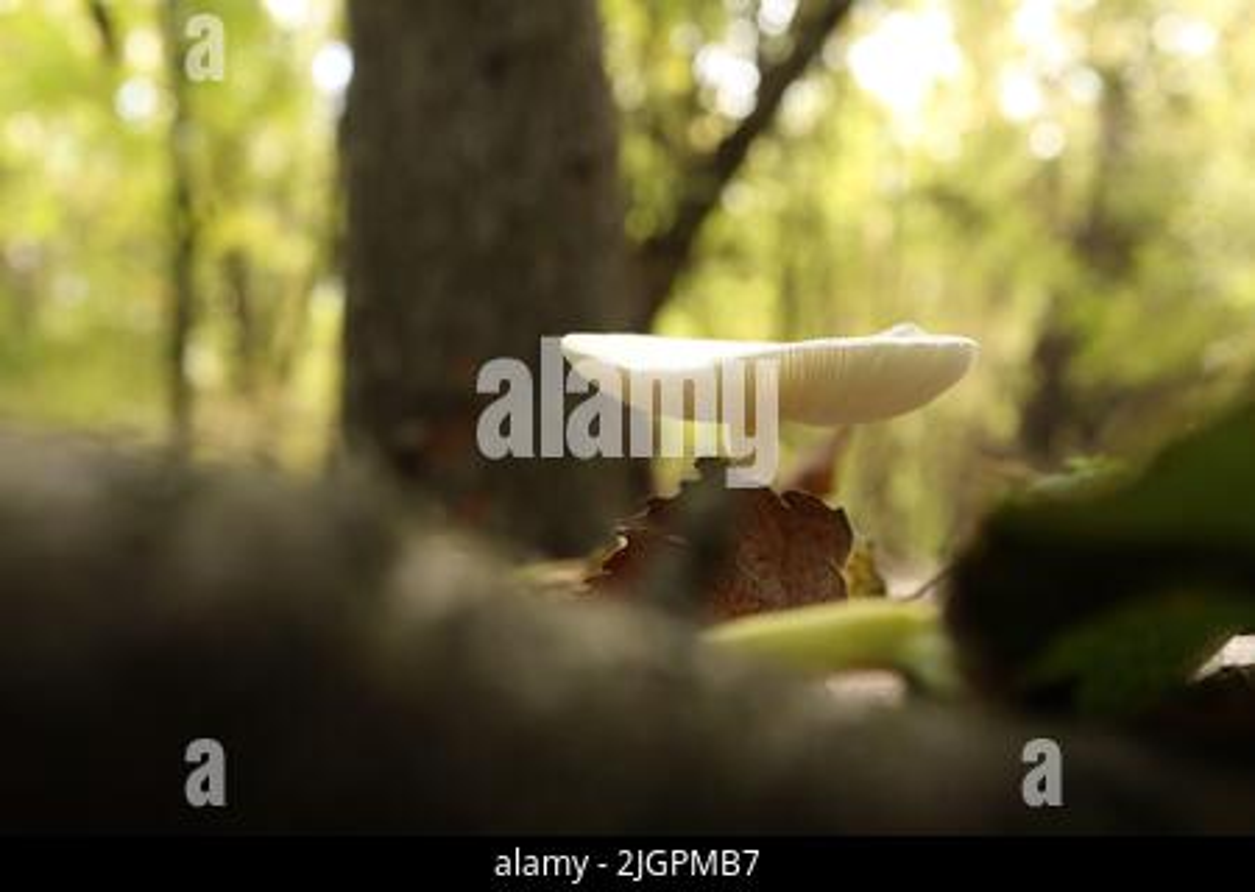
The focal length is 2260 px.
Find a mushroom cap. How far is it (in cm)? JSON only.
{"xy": [799, 369], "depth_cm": 45.0}
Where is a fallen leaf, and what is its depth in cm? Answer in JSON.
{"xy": [734, 553], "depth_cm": 41.8}
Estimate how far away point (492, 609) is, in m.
0.28
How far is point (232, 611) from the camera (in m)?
0.27
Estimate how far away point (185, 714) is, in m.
0.27
